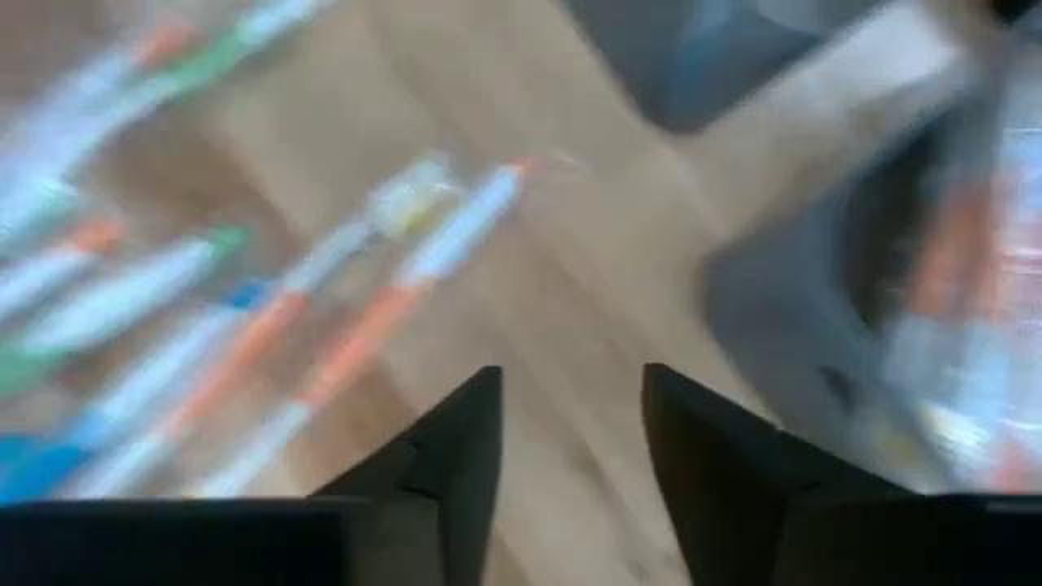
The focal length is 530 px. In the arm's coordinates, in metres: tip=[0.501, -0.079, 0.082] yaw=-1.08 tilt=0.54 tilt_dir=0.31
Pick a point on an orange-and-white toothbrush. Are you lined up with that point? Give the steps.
Orange-and-white toothbrush: at (391, 293)
Spot straight below the gripper: (533, 382)
Error right in the picture ≈ -0.052 m
Error up in the picture ≈ 0.031 m
Picture right, in the arm's axes = (cos(yaw), sin(yaw)) = (cos(-1.08), sin(-1.08)) = (0.471, -0.882)
Picture up, in the arm's axes = (-sin(yaw), cos(yaw)) = (0.882, 0.471)
Move = error right × picture right + error up × picture up = -0.052 × (0.471, -0.882) + 0.031 × (0.882, 0.471) = (0.003, 0.060) m
New position = tip + move = (0.501, -0.079) + (0.003, 0.060) = (0.504, -0.019) m
Length of the move = √(0.003² + 0.060²) = 0.060 m
Lined up (within 0.02 m)? 0.060 ≥ 0.02, so no
